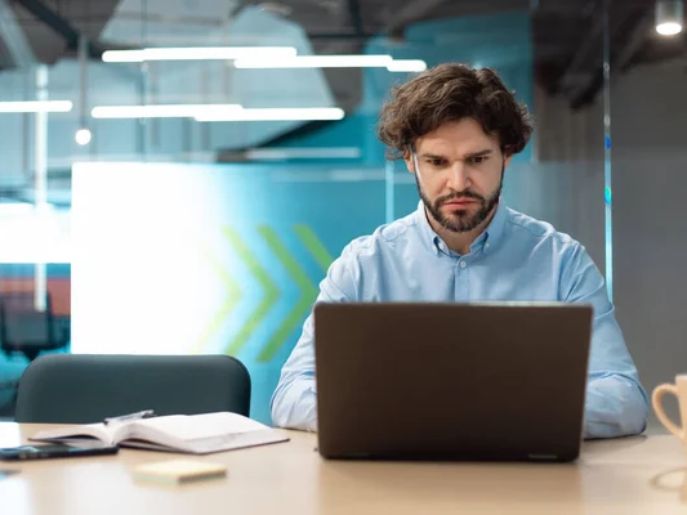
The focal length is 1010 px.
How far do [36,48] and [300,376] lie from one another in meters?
3.80

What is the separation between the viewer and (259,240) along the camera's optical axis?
5.09m

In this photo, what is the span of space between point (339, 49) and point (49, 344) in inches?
83.4

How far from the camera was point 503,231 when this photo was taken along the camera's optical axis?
2471 millimetres

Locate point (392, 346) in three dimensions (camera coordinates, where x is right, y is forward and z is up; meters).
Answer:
(0.07, 1.34, -0.12)

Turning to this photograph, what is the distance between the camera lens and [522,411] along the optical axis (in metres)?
1.37

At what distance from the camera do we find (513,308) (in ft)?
4.36

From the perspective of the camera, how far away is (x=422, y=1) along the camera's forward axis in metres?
5.21

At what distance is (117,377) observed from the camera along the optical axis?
2.20 m

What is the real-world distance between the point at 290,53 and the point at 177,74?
1.95 feet

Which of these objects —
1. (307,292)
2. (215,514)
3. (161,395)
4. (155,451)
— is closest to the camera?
(215,514)

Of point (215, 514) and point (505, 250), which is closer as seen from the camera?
point (215, 514)

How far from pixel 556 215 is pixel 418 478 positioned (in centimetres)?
387

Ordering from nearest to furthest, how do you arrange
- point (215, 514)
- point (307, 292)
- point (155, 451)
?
point (215, 514) → point (155, 451) → point (307, 292)

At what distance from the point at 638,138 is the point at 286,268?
6.21ft

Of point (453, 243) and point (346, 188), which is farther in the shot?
point (346, 188)

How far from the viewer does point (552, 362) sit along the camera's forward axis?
1.34 m

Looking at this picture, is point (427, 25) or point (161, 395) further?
point (427, 25)

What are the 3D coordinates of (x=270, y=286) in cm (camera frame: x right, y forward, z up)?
(-37, 505, -15)

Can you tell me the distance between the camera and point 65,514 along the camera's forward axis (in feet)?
3.69

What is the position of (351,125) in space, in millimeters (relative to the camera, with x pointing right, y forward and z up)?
(39, 5137, 673)

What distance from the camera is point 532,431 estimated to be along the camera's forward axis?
4.58 ft

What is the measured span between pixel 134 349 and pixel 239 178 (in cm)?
100
